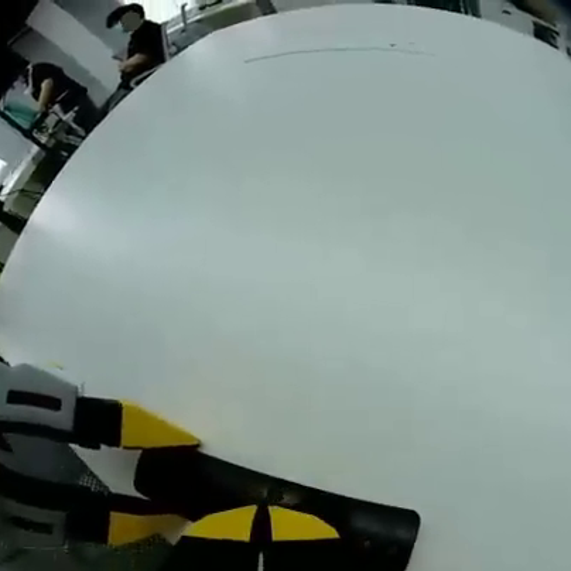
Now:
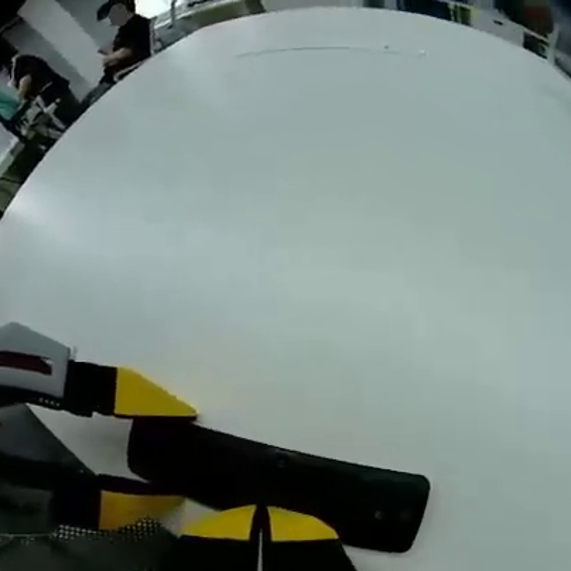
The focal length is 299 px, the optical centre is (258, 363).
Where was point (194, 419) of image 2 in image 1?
[197, 446]
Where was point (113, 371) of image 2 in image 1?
[119, 407]
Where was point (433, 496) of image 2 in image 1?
[423, 531]
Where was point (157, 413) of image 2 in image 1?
[162, 444]
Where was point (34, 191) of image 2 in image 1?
[51, 208]
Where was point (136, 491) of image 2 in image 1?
[143, 511]
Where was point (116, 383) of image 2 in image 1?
[122, 419]
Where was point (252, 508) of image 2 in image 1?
on the gripper
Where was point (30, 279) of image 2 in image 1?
[49, 296]
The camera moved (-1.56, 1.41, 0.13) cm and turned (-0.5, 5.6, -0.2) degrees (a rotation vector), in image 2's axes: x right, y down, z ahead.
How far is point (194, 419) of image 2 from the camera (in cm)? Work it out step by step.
In image 1: (197, 446)
Lens distortion: small
Without the rotation = (197, 446) rotated by (0.5, -5.6, 0.2) degrees = (166, 445)
Shift in x = 166 − 194 = -28 px
Pixels from centre = 166 − 258 = -92 px
Depth = (focal length × move right − pixels from centre × move ahead) ÷ shift = (299 × (-1.56) − (-92) × 0.13) ÷ (-28) = (-466.44 − (-11.96)) ÷ (-28) = -454.48 ÷ (-28) = 16.2 cm
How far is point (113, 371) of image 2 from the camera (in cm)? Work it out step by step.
In image 1: (119, 407)
Lens distortion: too large to triangulate
Depth by eye ≈ 12.2 cm
